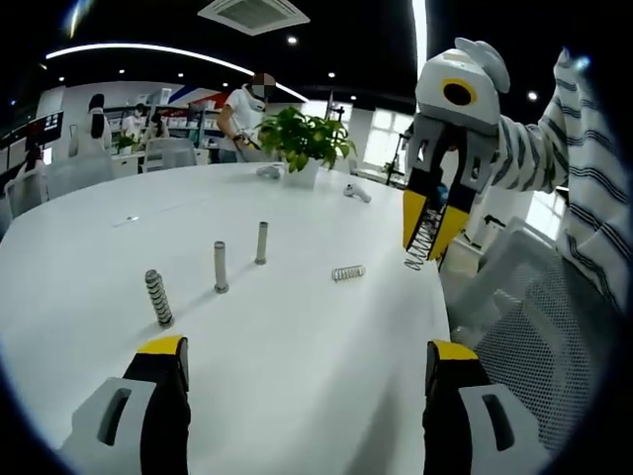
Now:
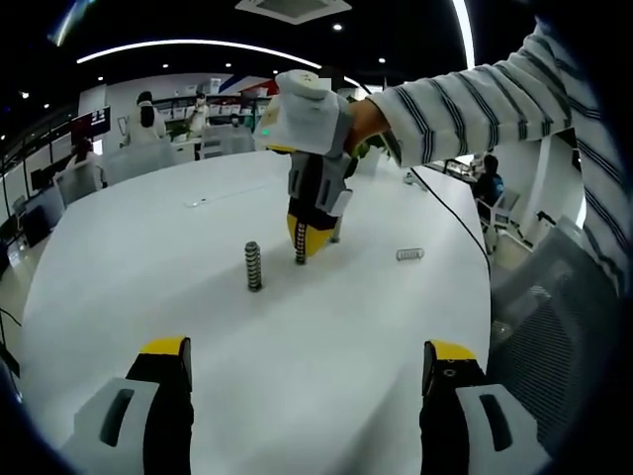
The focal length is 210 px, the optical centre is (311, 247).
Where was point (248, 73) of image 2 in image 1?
[199, 85]
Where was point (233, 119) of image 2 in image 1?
[179, 132]
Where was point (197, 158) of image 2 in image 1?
[140, 172]
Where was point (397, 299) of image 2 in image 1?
[338, 325]
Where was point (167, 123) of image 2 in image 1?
[114, 134]
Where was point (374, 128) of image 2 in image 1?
moved
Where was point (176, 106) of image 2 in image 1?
[126, 116]
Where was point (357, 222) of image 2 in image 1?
[292, 238]
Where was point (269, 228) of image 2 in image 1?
[195, 247]
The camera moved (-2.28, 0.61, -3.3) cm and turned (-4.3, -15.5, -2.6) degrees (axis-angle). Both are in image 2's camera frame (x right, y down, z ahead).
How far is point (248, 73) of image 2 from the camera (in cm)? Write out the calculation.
In image 1: (199, 85)
Lens distortion: too large to triangulate
Depth ≈ 451.6 cm
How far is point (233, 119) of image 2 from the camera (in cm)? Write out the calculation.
In image 1: (179, 132)
Lens distortion: too large to triangulate
Depth ≈ 452.2 cm
